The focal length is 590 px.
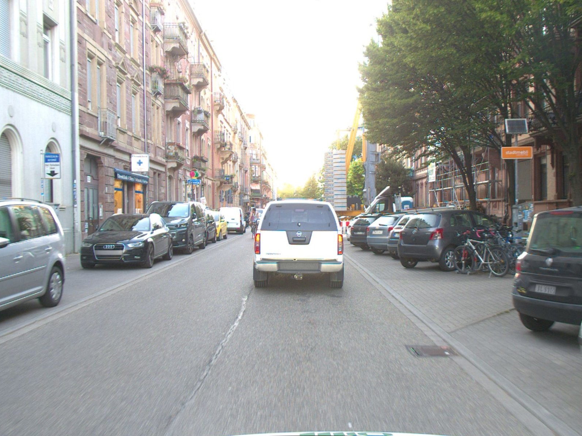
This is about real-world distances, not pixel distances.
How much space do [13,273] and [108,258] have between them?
7.30 meters

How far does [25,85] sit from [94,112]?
5462mm

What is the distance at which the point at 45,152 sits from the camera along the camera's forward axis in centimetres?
1786

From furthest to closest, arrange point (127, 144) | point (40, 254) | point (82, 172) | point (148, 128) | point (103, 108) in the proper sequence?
1. point (148, 128)
2. point (127, 144)
3. point (103, 108)
4. point (82, 172)
5. point (40, 254)

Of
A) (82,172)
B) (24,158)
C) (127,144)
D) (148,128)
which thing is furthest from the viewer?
(148,128)

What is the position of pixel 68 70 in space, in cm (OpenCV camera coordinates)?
(-774, -490, 2074)

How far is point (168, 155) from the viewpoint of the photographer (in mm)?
36497

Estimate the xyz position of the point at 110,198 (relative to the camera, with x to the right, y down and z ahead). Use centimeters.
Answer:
(-750, -77, 2472)

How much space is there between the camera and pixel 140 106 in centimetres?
3032

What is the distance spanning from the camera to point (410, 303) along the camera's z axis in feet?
32.9

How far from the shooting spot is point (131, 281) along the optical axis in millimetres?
12948

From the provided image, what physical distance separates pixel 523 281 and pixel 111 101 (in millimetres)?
21495

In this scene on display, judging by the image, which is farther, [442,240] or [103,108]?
[103,108]

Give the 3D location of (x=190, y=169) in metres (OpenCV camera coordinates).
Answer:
(-7.49, -3.46, 44.17)

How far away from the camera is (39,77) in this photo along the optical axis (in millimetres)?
18416

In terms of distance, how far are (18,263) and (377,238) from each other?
14.4m

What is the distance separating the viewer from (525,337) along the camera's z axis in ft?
23.1

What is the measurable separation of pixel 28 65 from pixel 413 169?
4586 centimetres

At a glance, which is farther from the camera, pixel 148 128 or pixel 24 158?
pixel 148 128

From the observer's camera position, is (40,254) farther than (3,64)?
No

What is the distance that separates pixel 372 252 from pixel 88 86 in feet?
40.1

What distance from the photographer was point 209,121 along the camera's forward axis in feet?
158

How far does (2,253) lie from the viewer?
7743 millimetres
